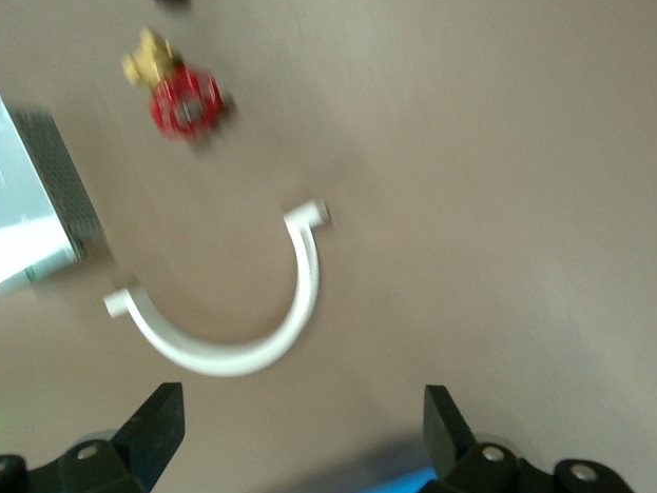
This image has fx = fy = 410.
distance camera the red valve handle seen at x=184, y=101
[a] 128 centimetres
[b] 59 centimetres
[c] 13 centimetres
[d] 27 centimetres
d
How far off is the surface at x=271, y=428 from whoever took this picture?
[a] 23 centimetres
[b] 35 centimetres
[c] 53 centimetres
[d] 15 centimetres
b
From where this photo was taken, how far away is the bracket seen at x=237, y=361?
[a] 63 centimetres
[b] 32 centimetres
b
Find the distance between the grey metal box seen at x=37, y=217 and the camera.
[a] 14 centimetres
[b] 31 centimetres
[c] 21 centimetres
b
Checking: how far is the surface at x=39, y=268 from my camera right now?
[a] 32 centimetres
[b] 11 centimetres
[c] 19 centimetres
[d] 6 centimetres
a
